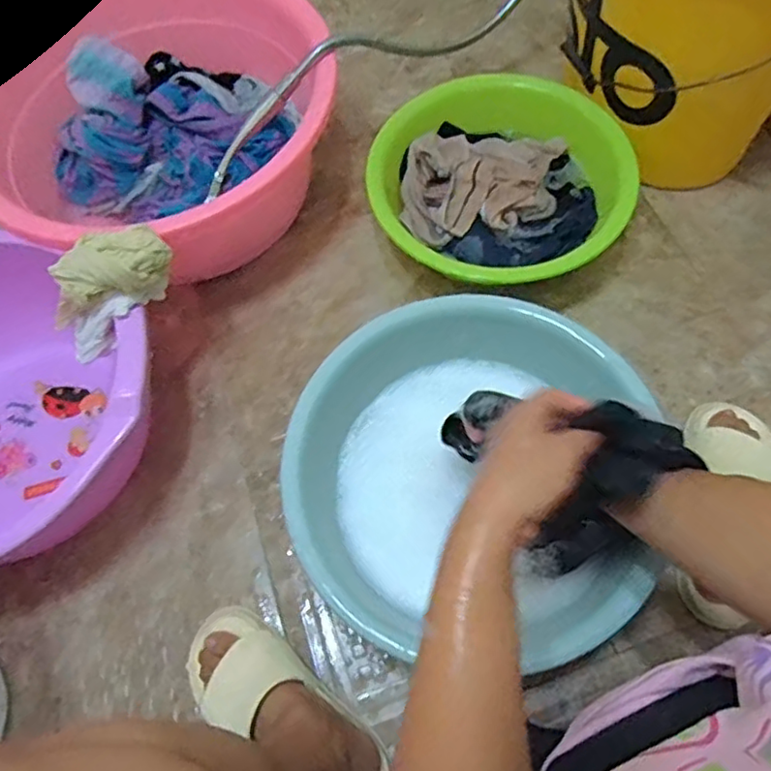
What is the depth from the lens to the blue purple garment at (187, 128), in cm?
87.8
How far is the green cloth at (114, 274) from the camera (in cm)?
65.0
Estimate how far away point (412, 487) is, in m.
0.61
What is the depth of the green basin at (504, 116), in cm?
83.4
